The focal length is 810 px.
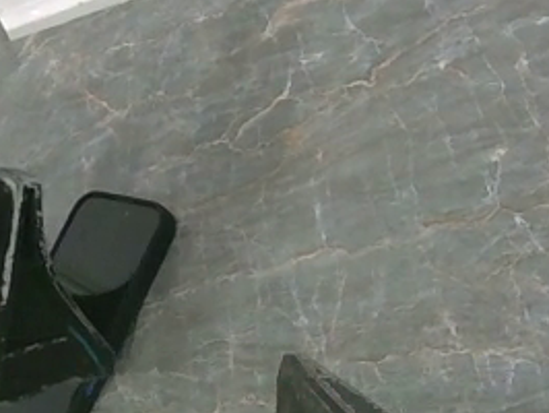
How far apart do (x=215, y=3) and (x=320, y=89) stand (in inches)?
4.68

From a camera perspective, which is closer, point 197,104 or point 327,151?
point 327,151

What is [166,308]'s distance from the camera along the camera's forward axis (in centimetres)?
40.1

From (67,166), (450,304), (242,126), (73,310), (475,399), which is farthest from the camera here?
(67,166)

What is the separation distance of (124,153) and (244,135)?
0.278ft

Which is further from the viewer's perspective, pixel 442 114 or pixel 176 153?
pixel 176 153

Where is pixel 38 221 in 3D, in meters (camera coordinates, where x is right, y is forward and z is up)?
(-0.096, 0.319, -0.006)

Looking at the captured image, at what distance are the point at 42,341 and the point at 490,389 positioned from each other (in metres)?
0.18

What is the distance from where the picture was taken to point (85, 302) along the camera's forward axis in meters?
0.42

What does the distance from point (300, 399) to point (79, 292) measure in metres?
0.31

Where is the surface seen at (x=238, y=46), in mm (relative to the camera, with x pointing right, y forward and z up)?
(-22, 470, 90)

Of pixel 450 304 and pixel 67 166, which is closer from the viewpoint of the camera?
pixel 450 304

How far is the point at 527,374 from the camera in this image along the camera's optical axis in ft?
0.99

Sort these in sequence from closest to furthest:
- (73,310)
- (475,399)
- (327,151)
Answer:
(475,399), (73,310), (327,151)

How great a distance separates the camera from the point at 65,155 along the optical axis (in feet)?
1.67

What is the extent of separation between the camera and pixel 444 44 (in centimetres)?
39.5

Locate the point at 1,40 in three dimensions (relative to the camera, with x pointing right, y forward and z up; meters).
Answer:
(-0.114, 0.327, 0.070)

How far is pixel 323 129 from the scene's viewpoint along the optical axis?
40.8 cm

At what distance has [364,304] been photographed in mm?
347

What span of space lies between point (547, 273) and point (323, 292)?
90 millimetres

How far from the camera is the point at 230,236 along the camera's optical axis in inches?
15.90

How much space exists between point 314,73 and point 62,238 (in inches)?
6.65

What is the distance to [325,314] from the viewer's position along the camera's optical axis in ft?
1.16
